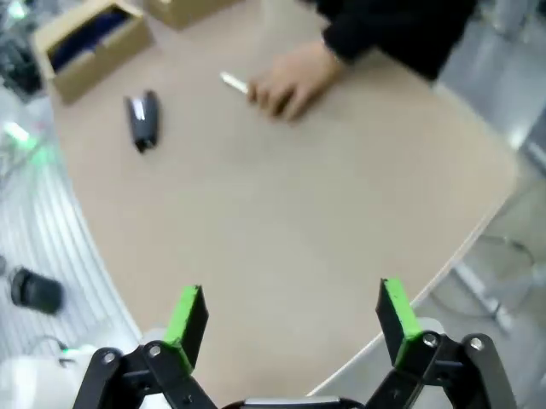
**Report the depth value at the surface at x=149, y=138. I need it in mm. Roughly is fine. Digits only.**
450

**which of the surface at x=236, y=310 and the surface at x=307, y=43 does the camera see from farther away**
surface at x=307, y=43

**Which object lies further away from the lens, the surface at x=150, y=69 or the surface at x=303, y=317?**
surface at x=150, y=69

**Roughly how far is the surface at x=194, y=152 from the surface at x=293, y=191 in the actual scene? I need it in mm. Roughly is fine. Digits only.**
165

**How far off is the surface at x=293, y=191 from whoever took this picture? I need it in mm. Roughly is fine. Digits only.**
415

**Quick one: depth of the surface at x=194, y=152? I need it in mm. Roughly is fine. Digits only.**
457

